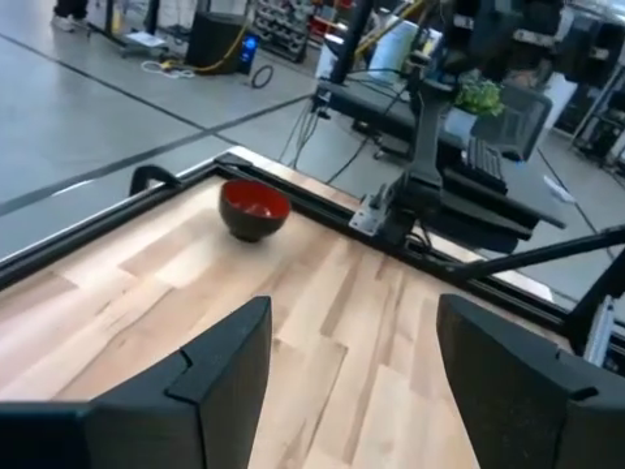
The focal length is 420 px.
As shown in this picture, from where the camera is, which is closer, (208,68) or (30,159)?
(30,159)

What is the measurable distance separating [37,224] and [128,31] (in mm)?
3683

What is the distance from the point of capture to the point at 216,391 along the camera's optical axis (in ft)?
0.214

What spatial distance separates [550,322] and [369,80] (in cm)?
97.9

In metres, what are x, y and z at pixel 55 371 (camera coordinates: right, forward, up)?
(-0.239, 0.390, -0.128)

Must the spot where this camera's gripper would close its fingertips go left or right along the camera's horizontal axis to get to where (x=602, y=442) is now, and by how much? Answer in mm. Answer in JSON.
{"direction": "right", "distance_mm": 25}

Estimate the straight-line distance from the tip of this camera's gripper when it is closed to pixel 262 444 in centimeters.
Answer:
34.2

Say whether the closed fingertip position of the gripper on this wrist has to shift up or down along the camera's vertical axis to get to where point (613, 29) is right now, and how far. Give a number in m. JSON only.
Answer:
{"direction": "up", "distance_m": 0.240}

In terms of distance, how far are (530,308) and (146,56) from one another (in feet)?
16.557

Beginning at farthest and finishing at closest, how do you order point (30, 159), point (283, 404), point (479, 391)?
point (30, 159), point (283, 404), point (479, 391)

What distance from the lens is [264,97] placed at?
485.6cm

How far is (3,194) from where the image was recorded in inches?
81.27

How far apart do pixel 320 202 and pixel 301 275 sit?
239mm

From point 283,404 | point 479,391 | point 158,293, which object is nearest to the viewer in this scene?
point 479,391

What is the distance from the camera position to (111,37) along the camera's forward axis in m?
4.622

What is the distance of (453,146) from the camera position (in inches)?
44.75

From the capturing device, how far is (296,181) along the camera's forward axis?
0.913m

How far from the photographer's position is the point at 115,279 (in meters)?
0.511

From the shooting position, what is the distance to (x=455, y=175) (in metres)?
1.176

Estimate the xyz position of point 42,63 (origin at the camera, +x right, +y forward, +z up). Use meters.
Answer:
(-2.314, 3.622, 1.465)

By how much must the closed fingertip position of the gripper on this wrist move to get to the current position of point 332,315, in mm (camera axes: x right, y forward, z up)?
(16, 480, -94)

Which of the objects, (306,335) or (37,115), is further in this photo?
(37,115)

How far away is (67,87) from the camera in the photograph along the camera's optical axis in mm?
3350

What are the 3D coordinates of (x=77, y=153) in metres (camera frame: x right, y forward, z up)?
(-1.434, 2.581, 0.496)

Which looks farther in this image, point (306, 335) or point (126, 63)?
point (126, 63)

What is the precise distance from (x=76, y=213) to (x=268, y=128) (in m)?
2.200

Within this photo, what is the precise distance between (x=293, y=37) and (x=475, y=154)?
484.4 centimetres
